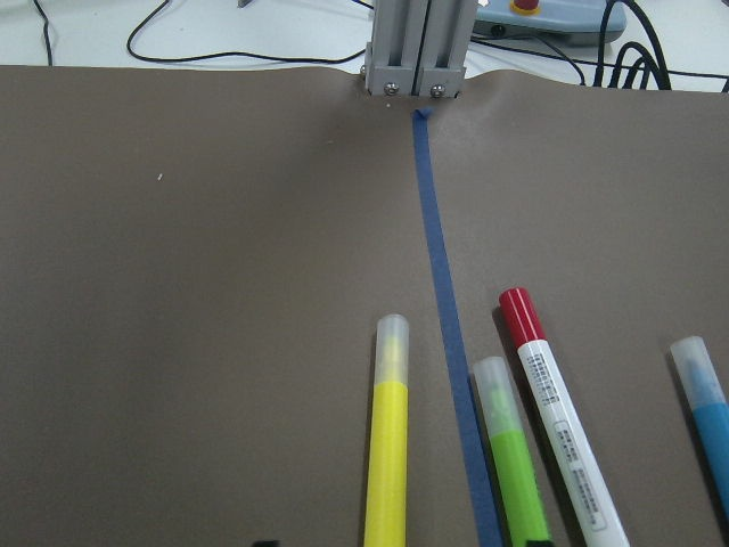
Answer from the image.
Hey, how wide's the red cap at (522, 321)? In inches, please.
0.6 inches
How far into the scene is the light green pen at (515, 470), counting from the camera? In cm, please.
22.1 centimetres
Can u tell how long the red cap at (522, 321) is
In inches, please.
1.1 inches
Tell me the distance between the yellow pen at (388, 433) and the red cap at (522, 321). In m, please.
0.089 metres
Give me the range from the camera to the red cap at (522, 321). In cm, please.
26.3 centimetres
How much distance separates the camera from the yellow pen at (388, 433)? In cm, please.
22.7 centimetres
